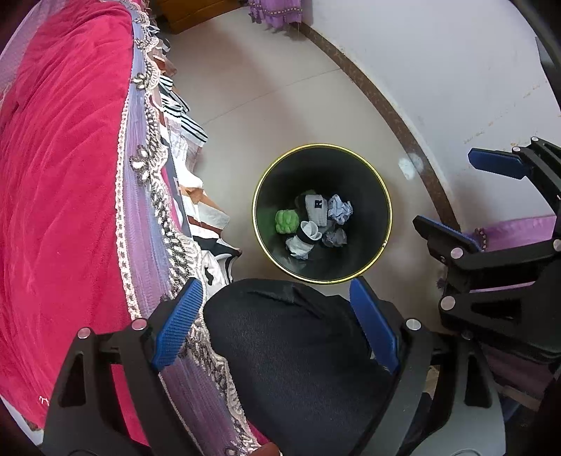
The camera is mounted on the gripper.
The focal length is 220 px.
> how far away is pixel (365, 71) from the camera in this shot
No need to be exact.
553 millimetres
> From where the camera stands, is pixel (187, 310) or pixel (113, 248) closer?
Pixel (187, 310)
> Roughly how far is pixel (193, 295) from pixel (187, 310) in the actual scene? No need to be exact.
11 millimetres
